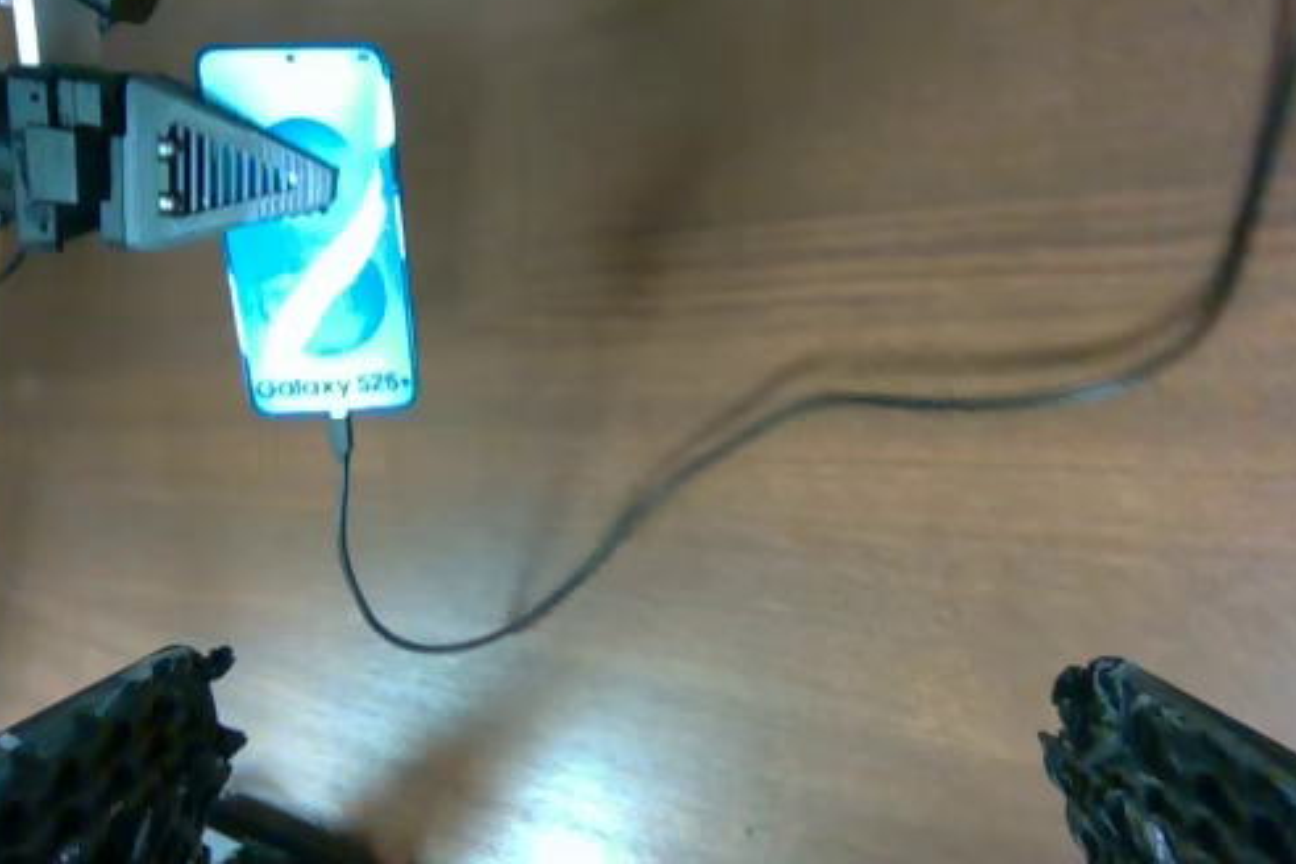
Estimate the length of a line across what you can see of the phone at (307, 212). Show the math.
Actual size ≈ 15.7 cm
Edges: (291, 44), (326, 411)
Size in the image = √((326 - 291)² + (411 - 44)²) = 369 px
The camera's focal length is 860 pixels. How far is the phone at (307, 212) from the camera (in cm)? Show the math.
Distance from the camera = focal length × actual size / size in the image = 860 × 15.7 / 369 = 36.6 cm
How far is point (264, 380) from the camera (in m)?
0.384
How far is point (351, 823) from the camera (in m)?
0.522
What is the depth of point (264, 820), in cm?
57.3
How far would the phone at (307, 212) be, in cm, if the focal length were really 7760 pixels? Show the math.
Distance from the camera = focal length × actual size / size in the image = 7760 × 15.7 / 369 = 330.2 cm
